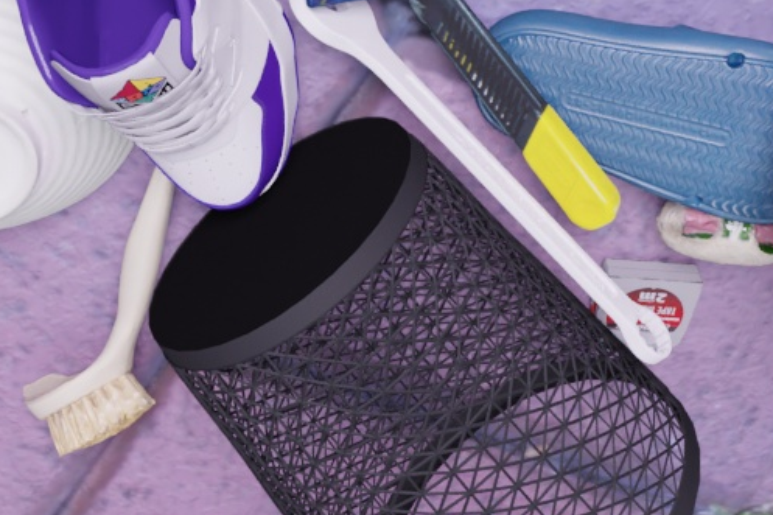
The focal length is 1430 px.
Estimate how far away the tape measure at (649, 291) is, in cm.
86.9
